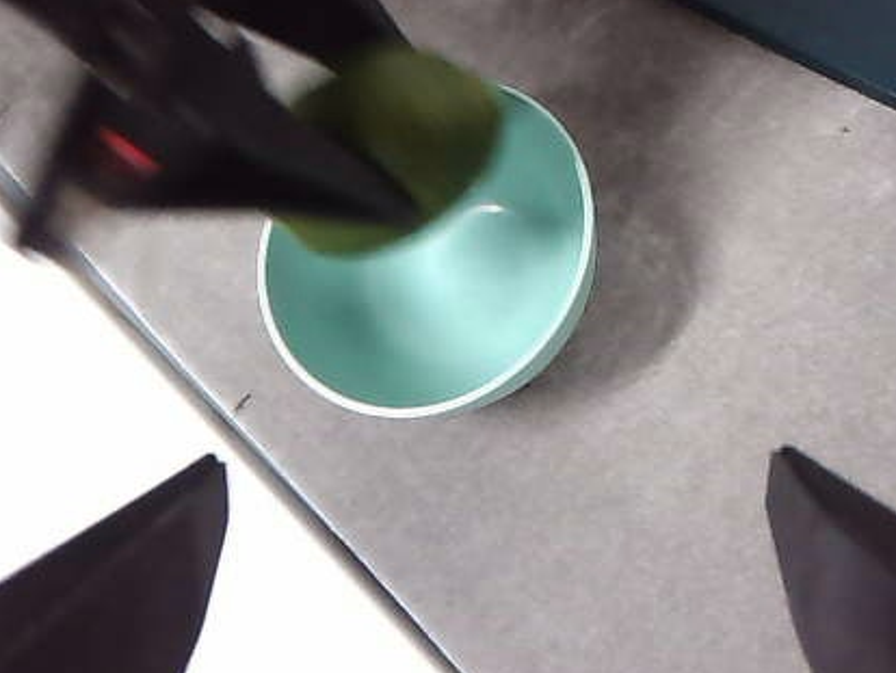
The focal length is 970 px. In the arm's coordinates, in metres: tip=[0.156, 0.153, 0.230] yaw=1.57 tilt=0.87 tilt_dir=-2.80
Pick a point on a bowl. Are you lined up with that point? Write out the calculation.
Bowl: pixel (462, 319)
Going straight down, the gripper lands at: (747, 614)
Gap right in the picture ≈ -0.093 m
Gap up in the picture ≈ 0.104 m
Picture right, in the arm's axes = (cos(yaw), sin(yaw)) = (cos(1.57), sin(1.57)) = (0.001, 1.000)
Picture up, in the arm's axes = (-sin(yaw), cos(yaw)) = (-1.000, 0.001)
Move = gap right × picture right + gap up × picture up = -0.093 × (0.001, 1.000) + 0.104 × (-1.000, 0.001) = (-0.104, -0.093) m
Goal = tip + move = (0.156, 0.153) + (-0.104, -0.093) = (0.052, 0.060) m
Length of the move = √((-0.104)² + (-0.093)²) = 0.140 m
Lined up (within 0.02 m)? 0.140 ≥ 0.02, so no
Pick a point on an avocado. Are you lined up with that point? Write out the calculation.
Avocado: pixel (397, 146)
Going straight down, the gripper lands at: (747, 614)
Gap right in the picture ≈ -0.060 m
Gap up in the picture ≈ 0.104 m
Picture right, in the arm's axes = (cos(yaw), sin(yaw)) = (cos(1.57), sin(1.57)) = (0.001, 1.000)
Picture up, in the arm's axes = (-sin(yaw), cos(yaw)) = (-1.000, 0.001)
Move = gap right × picture right + gap up × picture up = -0.060 × (0.001, 1.000) + 0.104 × (-1.000, 0.001) = (-0.104, -0.060) m
Goal = tip + move = (0.156, 0.153) + (-0.104, -0.060) = (0.052, 0.093) m
Length of the move = √((-0.104)² + (-0.060)²) = 0.120 m
Lined up (within 0.02 m)? 0.120 ≥ 0.02, so no
